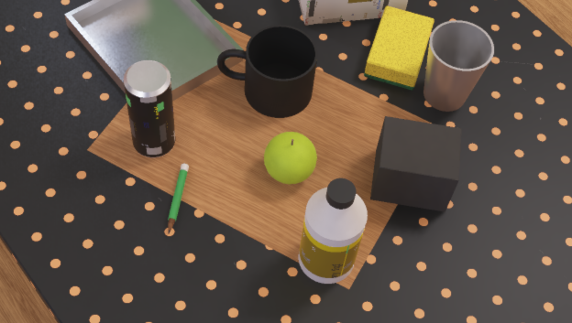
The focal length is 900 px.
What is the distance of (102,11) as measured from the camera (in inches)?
48.39

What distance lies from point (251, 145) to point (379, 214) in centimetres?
18.2

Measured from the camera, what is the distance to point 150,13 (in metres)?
1.233

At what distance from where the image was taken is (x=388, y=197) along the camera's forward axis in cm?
108.7

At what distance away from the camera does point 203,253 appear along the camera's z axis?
104.7 centimetres

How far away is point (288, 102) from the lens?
113.0cm

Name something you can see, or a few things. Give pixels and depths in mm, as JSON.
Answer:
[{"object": "tray", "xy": [153, 31], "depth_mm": 1216}, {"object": "pen", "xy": [177, 196], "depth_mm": 1074}, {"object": "can", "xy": [150, 108], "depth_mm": 1020}, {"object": "cup", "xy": [459, 53], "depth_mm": 1166}]

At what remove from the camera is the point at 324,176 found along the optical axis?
1.113 metres

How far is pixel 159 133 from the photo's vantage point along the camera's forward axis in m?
1.066

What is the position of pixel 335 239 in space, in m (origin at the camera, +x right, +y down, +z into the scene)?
(0.052, 0.082, 0.943)

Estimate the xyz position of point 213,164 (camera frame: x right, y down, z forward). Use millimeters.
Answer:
(-90, 3, 1113)

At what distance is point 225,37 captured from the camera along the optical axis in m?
1.193

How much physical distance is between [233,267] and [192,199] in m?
0.103

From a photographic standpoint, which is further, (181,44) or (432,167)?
(181,44)

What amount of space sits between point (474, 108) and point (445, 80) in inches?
3.55

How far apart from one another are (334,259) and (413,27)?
15.22 inches
